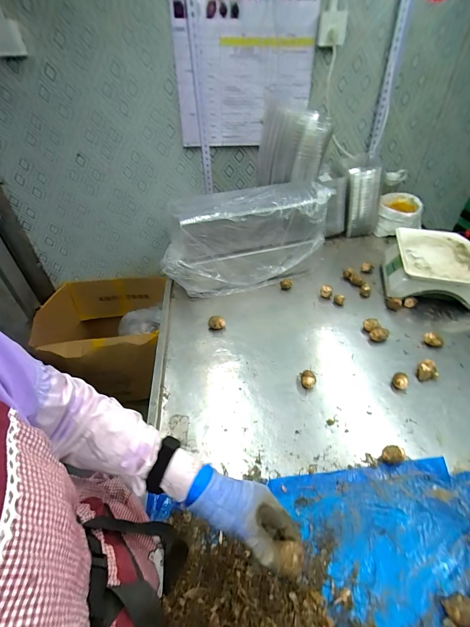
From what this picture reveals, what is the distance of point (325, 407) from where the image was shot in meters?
0.671

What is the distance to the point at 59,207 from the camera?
130.8cm

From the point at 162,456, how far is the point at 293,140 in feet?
3.200

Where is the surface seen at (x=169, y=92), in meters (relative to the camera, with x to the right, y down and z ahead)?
(-0.236, -0.796, 1.075)

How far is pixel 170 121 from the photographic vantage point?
1.142 metres

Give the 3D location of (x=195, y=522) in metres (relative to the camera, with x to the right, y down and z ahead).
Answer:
(-0.066, 0.354, 0.505)

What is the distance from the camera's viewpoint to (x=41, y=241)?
1.384 metres

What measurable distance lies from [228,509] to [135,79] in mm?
1312

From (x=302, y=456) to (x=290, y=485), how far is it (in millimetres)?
62

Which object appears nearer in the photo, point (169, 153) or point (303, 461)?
point (303, 461)

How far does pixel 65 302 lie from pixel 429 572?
1684 millimetres

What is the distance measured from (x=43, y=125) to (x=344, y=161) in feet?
3.743

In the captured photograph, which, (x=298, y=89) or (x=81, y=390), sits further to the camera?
(x=298, y=89)

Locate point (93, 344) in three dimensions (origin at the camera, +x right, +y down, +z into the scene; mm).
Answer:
(-603, 131, 1269)

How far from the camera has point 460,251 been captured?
0.908 metres

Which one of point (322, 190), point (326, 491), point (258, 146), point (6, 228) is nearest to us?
point (326, 491)

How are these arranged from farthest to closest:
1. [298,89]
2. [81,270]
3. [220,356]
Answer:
[81,270], [298,89], [220,356]

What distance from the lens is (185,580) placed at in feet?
1.444

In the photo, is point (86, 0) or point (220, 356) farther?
point (86, 0)

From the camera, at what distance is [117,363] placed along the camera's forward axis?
122.0cm

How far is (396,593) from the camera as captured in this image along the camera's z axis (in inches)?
17.09

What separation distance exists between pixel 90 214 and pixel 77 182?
13.9 cm

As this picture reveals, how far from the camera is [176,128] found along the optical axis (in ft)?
3.819
